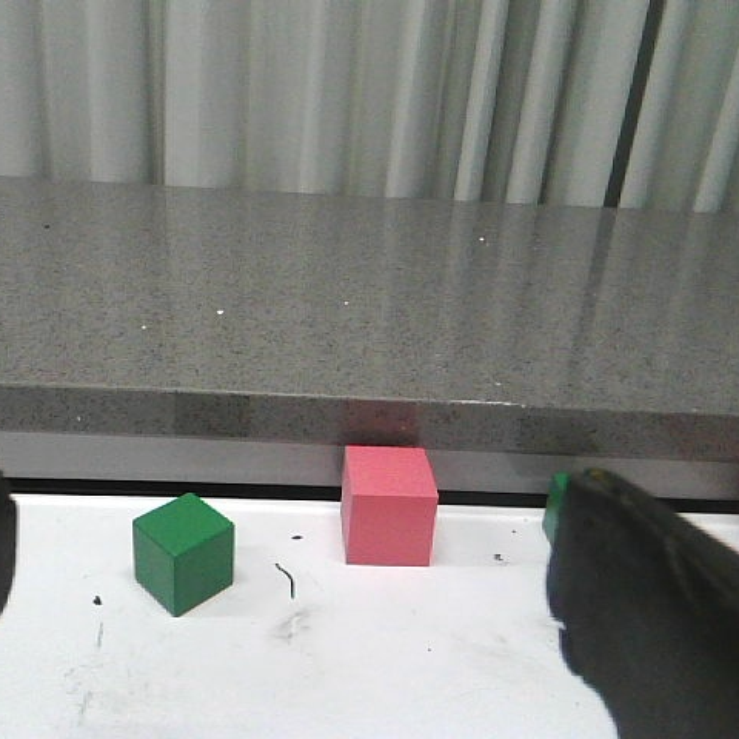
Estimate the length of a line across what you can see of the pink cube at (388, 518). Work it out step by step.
Real size ≈ 8.1 cm
Endpoints: (387, 564), (390, 449)
Apparent size = √((390 - 387)² + (564 - 449)²) = 115 px
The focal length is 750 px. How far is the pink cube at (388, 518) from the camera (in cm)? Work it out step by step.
Distance = focal length × real size / apparent size = 750 × 8.1 / 115 = 52.8 cm
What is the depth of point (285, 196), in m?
1.10
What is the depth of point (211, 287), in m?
0.75
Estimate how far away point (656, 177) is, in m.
1.12
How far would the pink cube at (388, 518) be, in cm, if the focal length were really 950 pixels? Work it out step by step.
Distance = focal length × real size / apparent size = 950 × 8.1 / 115 = 66.9 cm
